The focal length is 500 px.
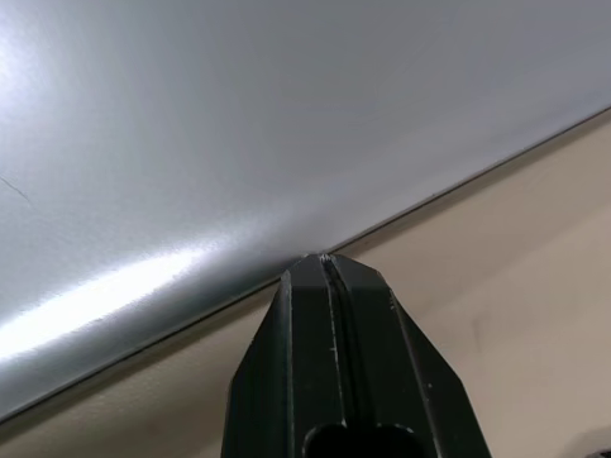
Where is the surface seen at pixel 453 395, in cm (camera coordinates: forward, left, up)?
(6.7, -1.9, -2.2)

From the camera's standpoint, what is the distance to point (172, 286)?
9.4 cm

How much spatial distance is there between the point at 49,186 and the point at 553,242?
0.115 meters

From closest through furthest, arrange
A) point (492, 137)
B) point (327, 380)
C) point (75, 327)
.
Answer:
point (327, 380) → point (75, 327) → point (492, 137)

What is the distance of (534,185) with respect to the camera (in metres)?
0.126

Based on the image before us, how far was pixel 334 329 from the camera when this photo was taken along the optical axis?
73mm

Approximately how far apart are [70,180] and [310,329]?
0.054m

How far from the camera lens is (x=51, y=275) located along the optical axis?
3.47 inches

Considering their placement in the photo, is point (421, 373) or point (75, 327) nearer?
point (421, 373)

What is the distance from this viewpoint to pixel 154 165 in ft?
0.312

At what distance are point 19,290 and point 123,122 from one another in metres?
0.037

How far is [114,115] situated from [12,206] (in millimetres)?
25

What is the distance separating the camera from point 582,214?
0.128 metres

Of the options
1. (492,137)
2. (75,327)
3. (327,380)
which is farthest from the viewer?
(492,137)

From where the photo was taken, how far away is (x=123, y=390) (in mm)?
90

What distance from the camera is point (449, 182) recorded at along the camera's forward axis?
11.8cm

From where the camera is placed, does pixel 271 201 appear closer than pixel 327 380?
No

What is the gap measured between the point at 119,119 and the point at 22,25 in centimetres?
2.5

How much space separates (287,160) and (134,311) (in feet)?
0.140

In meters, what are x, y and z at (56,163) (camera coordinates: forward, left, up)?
(0.090, 0.047, 0.012)

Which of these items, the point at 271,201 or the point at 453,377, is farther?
the point at 271,201

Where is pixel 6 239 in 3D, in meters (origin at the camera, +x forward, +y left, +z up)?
(0.087, 0.054, -0.002)

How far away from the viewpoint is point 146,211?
0.094 meters
